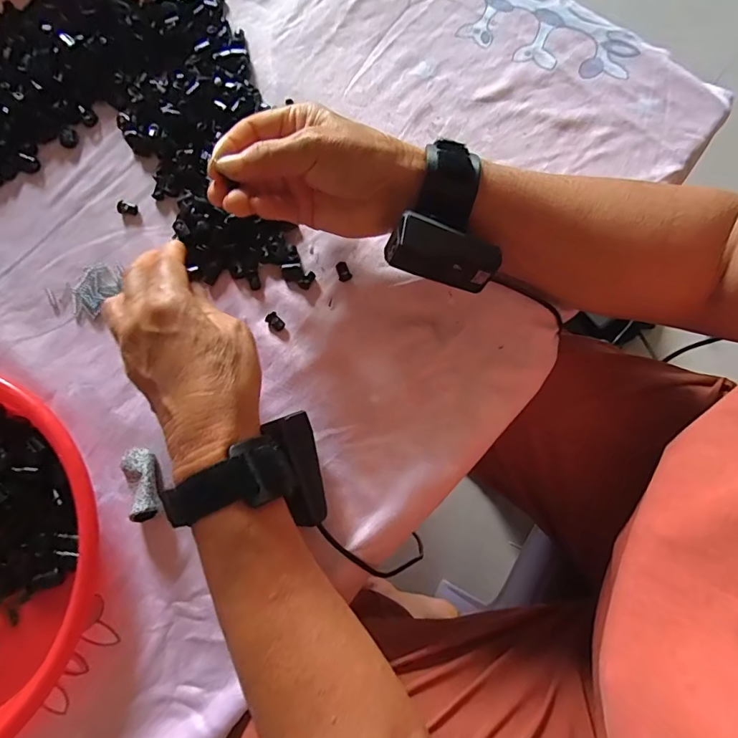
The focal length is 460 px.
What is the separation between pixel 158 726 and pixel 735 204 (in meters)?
0.48

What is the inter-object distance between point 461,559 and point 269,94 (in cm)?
74.6

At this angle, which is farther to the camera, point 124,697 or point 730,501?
point 124,697

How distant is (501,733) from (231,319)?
12.61 inches

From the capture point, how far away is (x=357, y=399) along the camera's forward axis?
1.072ft

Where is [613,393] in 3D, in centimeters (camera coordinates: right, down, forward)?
(18.6, 1.9, 34.7)

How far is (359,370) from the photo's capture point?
330mm

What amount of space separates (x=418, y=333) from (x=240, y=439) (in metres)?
0.15

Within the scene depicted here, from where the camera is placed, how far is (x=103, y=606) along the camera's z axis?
0.992 ft

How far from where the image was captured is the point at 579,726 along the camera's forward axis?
0.31 meters

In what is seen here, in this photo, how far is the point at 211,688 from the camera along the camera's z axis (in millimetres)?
293

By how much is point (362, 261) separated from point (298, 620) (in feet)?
0.79

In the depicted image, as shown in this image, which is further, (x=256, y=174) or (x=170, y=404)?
(x=256, y=174)

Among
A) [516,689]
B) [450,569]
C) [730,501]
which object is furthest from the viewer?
[450,569]

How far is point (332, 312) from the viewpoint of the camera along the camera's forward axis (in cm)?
33.9

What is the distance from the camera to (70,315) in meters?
0.34

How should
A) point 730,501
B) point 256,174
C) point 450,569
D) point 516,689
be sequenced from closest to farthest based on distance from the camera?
point 730,501 < point 256,174 < point 516,689 < point 450,569

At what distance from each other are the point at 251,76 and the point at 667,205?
0.33 metres

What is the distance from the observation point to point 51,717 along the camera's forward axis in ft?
0.94

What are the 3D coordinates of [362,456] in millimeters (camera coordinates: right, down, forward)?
(-5, 61, 319)

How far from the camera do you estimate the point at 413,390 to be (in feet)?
1.08

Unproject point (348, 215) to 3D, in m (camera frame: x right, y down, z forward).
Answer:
(-0.014, -0.102, 0.304)

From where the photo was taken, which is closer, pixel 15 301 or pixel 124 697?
pixel 124 697
